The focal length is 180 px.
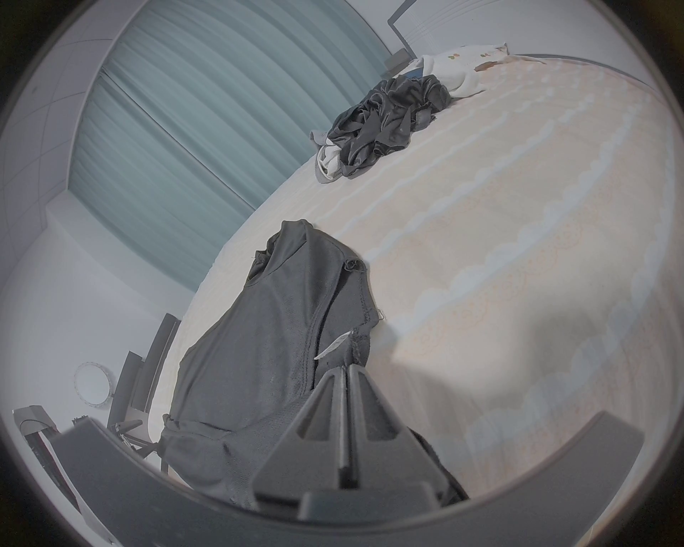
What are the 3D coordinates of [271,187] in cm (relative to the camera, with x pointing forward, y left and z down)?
(142.9, 59.8, -73.0)

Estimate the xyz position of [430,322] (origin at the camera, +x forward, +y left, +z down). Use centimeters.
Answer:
(10.4, -5.5, 3.0)

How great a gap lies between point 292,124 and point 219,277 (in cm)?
121.7

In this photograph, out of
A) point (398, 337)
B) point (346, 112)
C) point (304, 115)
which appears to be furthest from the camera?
point (304, 115)

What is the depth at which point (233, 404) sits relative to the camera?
17.1 centimetres

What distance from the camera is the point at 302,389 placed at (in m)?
0.13

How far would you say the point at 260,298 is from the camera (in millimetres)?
269

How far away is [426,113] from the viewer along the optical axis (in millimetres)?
278

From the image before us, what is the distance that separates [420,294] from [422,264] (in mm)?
25

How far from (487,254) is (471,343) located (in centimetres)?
6.0

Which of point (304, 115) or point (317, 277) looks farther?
point (304, 115)

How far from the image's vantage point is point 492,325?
8.0cm

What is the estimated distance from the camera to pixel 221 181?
129.8 centimetres

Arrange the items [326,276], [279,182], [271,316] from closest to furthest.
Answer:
[326,276] → [271,316] → [279,182]

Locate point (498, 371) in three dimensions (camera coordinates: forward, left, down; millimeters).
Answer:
(66, -76, 47)

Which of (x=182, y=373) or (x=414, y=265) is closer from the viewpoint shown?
(x=414, y=265)

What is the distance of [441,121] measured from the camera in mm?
254

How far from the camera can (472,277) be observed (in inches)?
3.99

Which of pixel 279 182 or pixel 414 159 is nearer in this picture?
pixel 414 159

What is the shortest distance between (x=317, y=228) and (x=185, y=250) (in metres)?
2.19

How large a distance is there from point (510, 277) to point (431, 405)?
0.276ft

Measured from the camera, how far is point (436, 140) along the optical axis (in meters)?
0.22

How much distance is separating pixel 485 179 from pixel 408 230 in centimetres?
9.0
